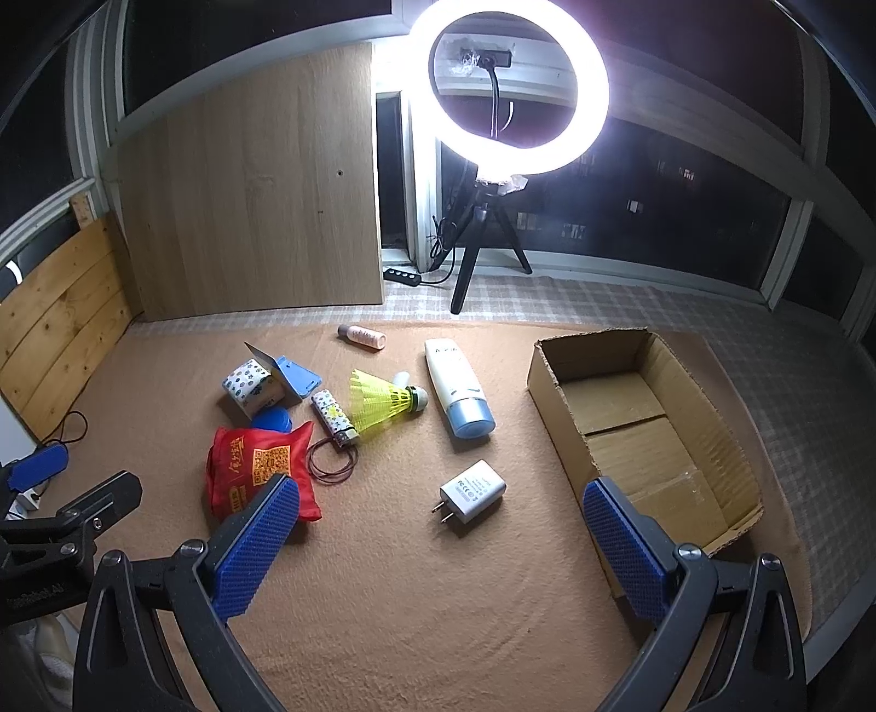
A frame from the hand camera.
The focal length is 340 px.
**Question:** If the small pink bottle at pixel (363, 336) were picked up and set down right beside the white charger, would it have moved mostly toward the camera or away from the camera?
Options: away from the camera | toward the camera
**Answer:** toward the camera

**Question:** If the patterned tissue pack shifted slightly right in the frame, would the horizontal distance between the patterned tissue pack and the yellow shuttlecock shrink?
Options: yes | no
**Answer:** yes

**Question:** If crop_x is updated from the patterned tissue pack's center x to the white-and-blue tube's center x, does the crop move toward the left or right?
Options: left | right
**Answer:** right

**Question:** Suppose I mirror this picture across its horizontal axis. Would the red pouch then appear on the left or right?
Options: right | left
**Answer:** left

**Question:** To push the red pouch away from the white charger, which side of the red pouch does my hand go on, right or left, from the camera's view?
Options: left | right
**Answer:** right

